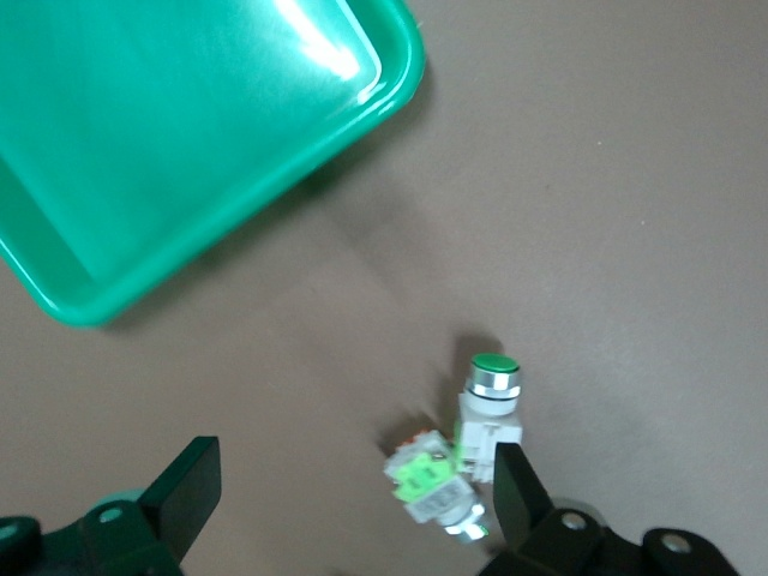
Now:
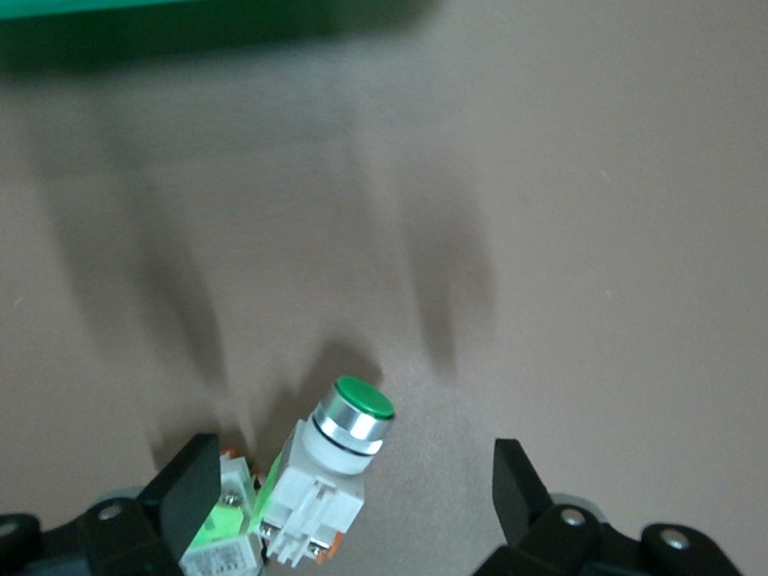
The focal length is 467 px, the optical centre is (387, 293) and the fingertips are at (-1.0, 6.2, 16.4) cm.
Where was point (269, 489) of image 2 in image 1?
[458, 439]
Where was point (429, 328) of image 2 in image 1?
[518, 300]
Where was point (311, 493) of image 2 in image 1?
[485, 433]
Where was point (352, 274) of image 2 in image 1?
[453, 287]
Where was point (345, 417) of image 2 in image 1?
[487, 380]
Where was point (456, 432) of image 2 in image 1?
[571, 363]
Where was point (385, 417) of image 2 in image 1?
[513, 370]
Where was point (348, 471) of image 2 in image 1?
[503, 412]
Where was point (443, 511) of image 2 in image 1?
[587, 420]
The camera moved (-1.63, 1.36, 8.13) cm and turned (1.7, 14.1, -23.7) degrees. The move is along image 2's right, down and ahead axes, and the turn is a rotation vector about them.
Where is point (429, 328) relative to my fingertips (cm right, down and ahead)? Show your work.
In image 1: (518, 300)
Lens distortion: small
Without the rotation = (518, 300) rotated by (-1.7, -14.1, 23.7) degrees = (387, 340)
Shift in x = 387 − 429 = -42 px
Pixels from centre = 387 − 387 = 0 px
Depth = (focal length × move right − pixels from centre × move ahead) / shift = (467 × (-1.63) − 0 × 8.13) / (-42) = (-761.21 − 0) / (-42) = -761.21 / (-42) = 18.1 cm
Right of the camera = (x − centre x) × depth / focal length = (429 − 387) × 18.1 / 467 = 1.6 cm
Down from the camera = (y − centre y) × depth / focal length = (328 − 293) × 18.1 / 467 = 1.4 cm
From the fingertips = (right, down, depth) − fingertips = (1.6, 1.4, 18.1) − (-1.0, 6.2, 16.4) = (2.6, -4.8, 1.7) cm
If I closed now, would that point be between the fingertips? no
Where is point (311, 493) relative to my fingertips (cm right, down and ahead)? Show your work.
In image 1: (485, 433)
Lens distortion: small
Without the rotation = (485, 433) rotated by (-1.7, -14.1, 23.7) degrees = (305, 451)
Shift in y = 451 − 493 = -42 px
Pixels from centre = 451 − 293 = 158 px
Depth = (focal length × move down − pixels from centre × move ahead) / shift = (467 × 1.36 − 158 × 8.13) / (-42) = (635.12 − 1284.54) / (-42) = -649.42 / (-42) = 15.5 cm
Right of the camera = (x − centre x) × depth / focal length = (311 − 387) × 15.5 / 467 = -2.5 cm
Down from the camera = (y − centre y) × depth / focal length = (493 − 293) × 15.5 / 467 = 6.6 cm
From the fingertips = (right, down, depth) − fingertips = (-2.5, 6.6, 15.5) − (-1.0, 6.2, 16.4) = (-1.5, 0.4, -0.9) cm
If I closed now, would that point be between the fingertips? yes
